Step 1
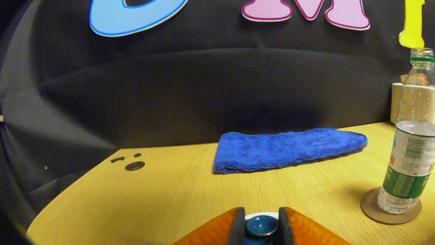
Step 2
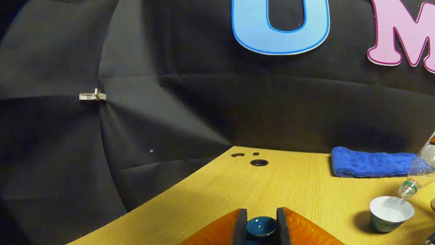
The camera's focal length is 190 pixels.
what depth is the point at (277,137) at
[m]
0.596 meters.

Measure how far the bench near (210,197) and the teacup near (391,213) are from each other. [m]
0.351 meters.

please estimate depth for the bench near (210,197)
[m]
0.376 meters.

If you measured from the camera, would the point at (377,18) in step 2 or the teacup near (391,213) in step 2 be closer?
The teacup near (391,213) in step 2.

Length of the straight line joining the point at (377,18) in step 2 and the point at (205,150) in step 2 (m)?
0.780 meters.

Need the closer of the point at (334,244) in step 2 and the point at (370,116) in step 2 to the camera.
The point at (334,244) in step 2.

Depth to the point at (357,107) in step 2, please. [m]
0.429 meters.

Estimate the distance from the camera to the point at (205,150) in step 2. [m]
0.720 meters.

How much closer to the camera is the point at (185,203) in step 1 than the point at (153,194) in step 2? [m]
0.426 meters.

